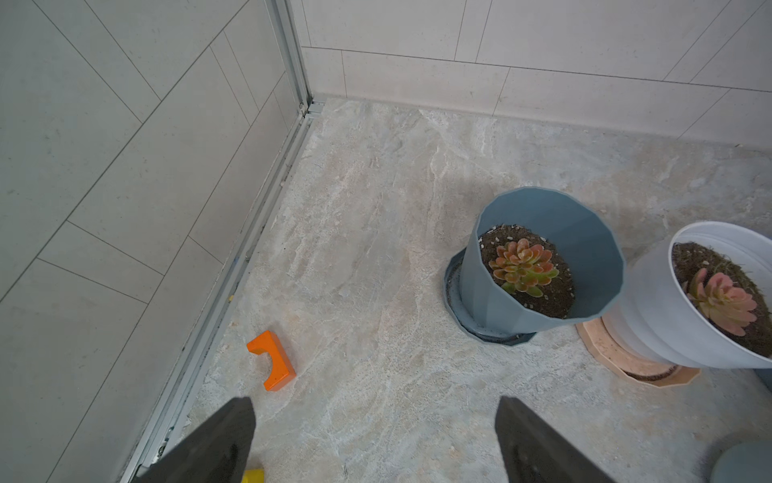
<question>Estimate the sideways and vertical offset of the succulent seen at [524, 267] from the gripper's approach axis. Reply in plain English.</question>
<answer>Shift 16 centimetres right and 5 centimetres down.</answer>
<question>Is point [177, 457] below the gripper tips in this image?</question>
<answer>Yes.</answer>
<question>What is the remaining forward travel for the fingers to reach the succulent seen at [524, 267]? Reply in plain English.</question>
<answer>Roughly 18 centimetres ahead of the tips.</answer>
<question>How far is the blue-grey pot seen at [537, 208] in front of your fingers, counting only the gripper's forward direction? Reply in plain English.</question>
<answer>Still 24 centimetres.</answer>
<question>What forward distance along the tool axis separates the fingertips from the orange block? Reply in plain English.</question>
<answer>18 centimetres or so.</answer>
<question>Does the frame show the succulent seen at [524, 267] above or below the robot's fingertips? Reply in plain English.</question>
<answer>The succulent seen at [524, 267] appears above the robot's fingertips in the frame.</answer>
